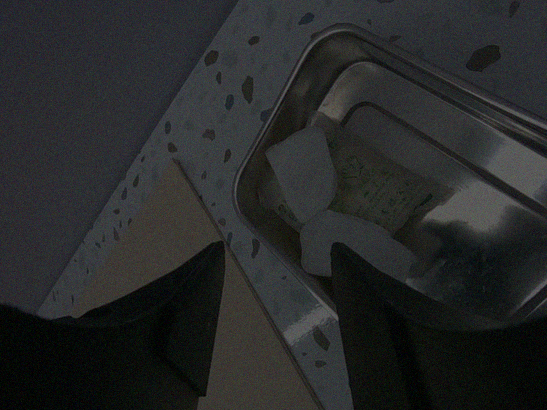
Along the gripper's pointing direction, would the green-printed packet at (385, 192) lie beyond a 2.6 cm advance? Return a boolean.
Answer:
true
